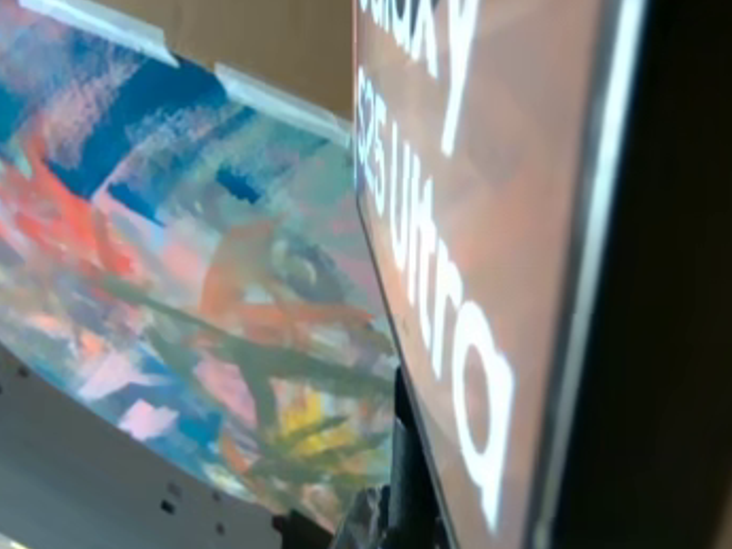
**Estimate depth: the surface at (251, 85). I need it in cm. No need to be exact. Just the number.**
81

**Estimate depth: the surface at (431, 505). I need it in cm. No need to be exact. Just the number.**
9

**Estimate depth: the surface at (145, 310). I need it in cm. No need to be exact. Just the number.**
112

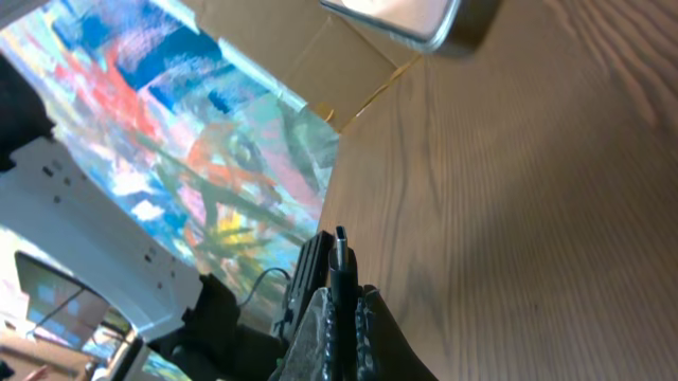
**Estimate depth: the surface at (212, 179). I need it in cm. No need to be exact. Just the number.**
108

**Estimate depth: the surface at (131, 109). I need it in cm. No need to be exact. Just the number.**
93

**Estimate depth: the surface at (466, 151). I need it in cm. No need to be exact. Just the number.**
39

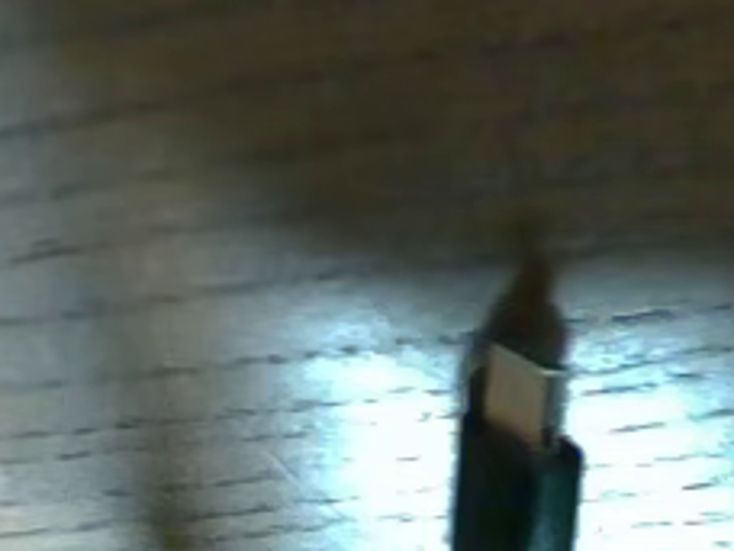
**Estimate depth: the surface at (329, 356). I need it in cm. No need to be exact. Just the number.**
9

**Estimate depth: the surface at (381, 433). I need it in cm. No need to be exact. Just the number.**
9

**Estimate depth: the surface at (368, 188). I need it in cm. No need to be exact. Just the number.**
8

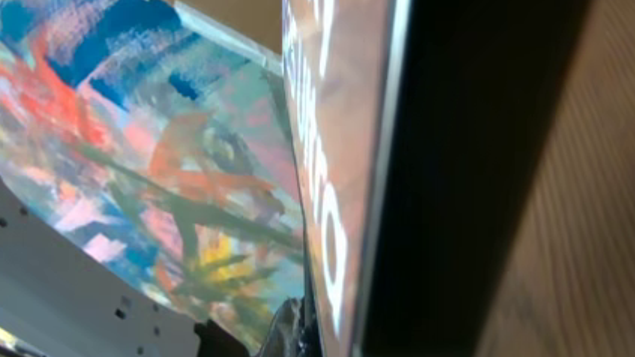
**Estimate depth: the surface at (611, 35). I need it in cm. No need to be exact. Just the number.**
34

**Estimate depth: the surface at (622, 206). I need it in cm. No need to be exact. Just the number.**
28

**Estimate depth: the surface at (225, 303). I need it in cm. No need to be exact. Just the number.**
142

